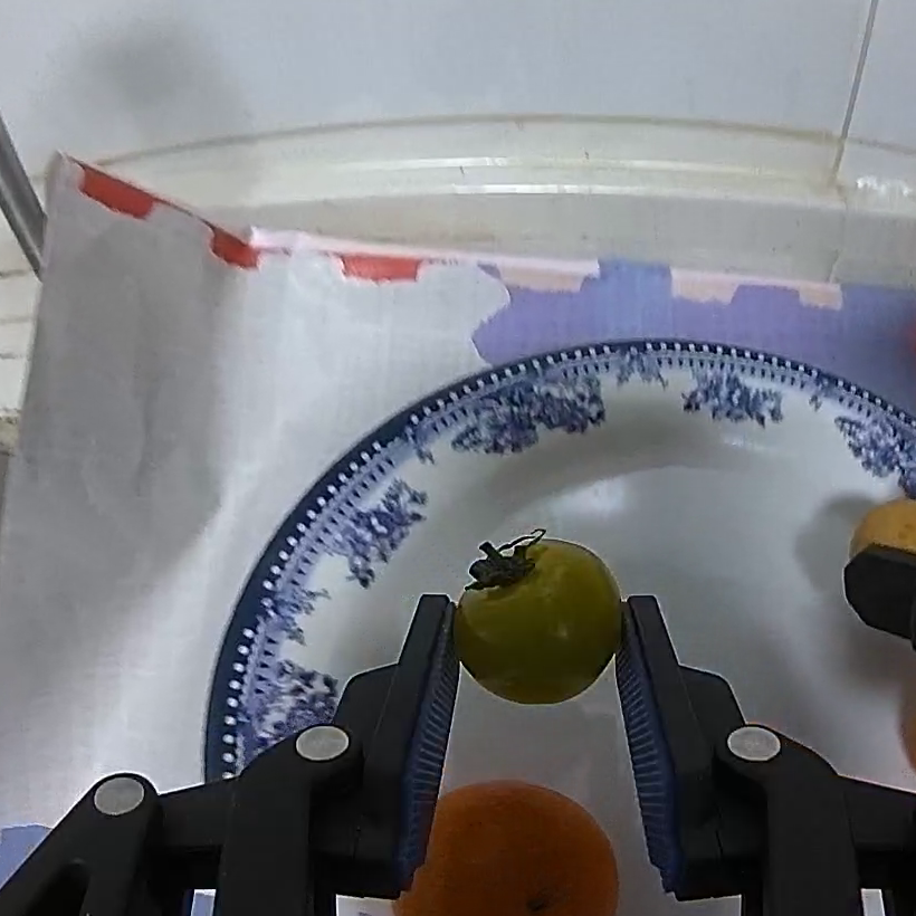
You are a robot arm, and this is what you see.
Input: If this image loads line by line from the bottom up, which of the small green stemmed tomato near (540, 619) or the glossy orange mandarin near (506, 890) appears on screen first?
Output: the glossy orange mandarin
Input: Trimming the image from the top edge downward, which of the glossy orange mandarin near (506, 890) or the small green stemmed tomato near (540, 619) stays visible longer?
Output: the glossy orange mandarin
